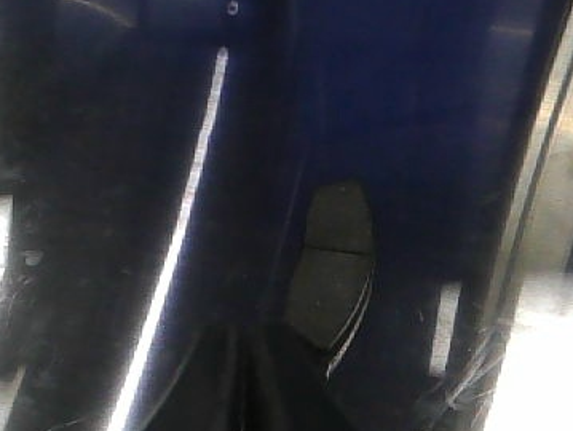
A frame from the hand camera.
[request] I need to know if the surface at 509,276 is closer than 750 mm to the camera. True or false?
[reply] True.
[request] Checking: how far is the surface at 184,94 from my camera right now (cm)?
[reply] 46.5 cm.
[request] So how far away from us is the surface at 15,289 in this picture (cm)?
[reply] Somewhere near 36.3 cm.
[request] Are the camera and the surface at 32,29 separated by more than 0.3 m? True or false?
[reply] True.
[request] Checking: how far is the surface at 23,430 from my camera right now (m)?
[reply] Somewhere near 0.317 m.
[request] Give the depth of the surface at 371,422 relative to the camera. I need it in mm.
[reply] It's about 328 mm away.
